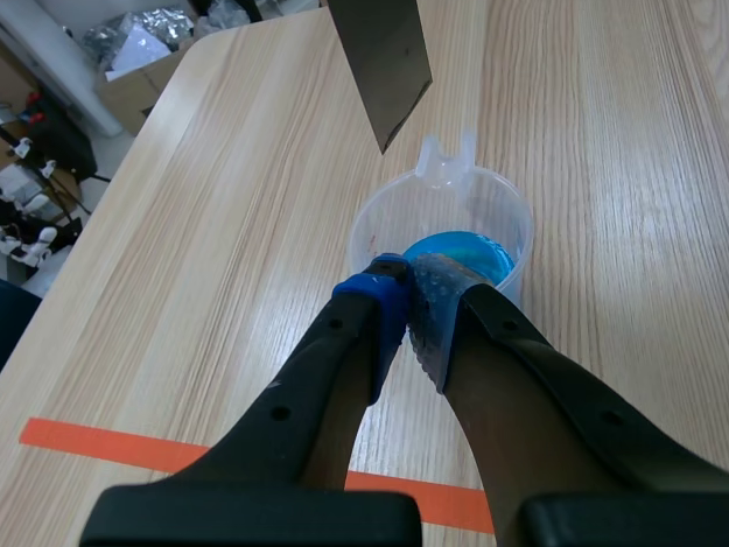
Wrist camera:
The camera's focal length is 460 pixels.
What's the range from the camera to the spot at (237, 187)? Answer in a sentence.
The spot at (237, 187) sits 436 millimetres from the camera.
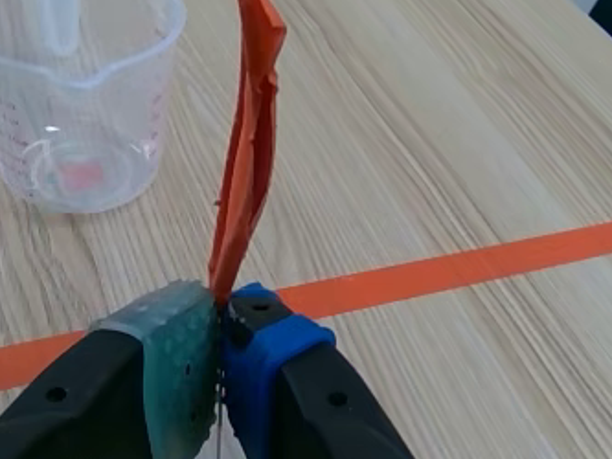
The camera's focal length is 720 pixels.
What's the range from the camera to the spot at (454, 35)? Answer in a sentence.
The spot at (454, 35) sits 500 millimetres from the camera.
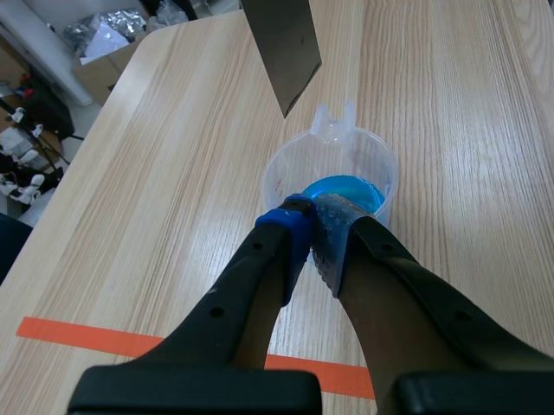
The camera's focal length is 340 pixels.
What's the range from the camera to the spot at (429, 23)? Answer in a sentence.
The spot at (429, 23) sits 411 millimetres from the camera.
